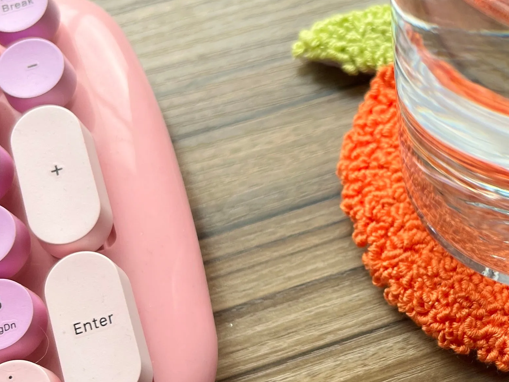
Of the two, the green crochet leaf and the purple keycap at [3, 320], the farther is the green crochet leaf.
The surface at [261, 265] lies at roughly 29.9 centimeters from the camera.
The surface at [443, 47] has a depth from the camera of 26.4 centimeters.
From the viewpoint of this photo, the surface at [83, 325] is 26.5 centimeters away.
